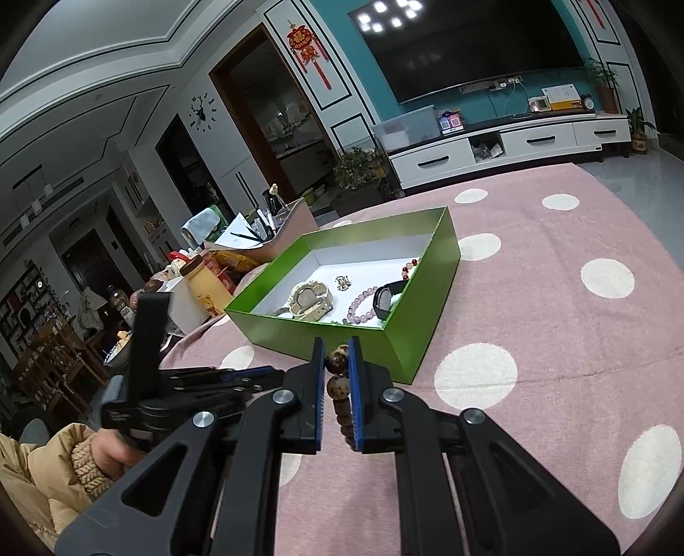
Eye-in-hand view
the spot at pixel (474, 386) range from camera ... 0.178 metres
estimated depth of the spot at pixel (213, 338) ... 0.467 metres
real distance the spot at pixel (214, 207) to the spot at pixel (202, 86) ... 2.642 metres
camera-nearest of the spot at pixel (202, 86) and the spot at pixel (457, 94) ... the spot at pixel (457, 94)
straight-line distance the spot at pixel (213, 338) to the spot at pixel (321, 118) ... 2.167 metres
